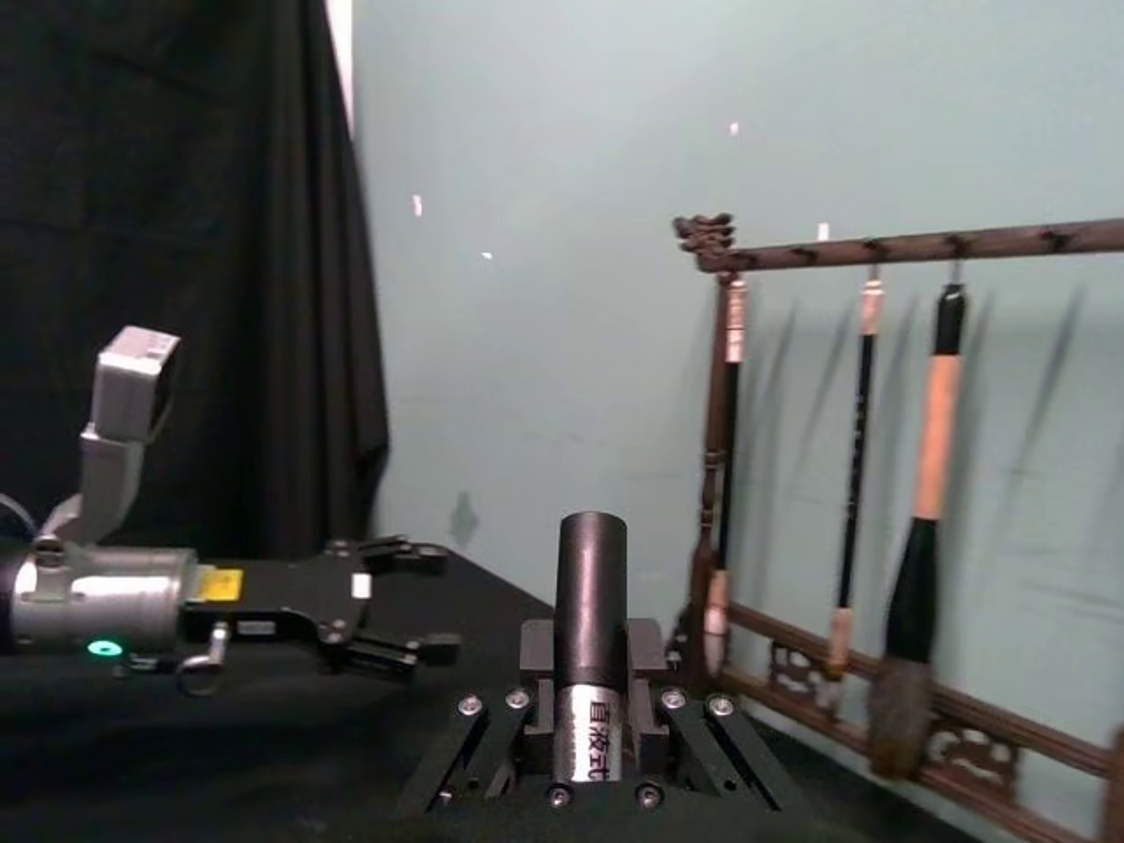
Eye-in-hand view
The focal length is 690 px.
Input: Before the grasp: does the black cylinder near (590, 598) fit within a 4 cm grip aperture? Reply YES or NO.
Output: YES
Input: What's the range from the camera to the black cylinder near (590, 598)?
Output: 0.16 m
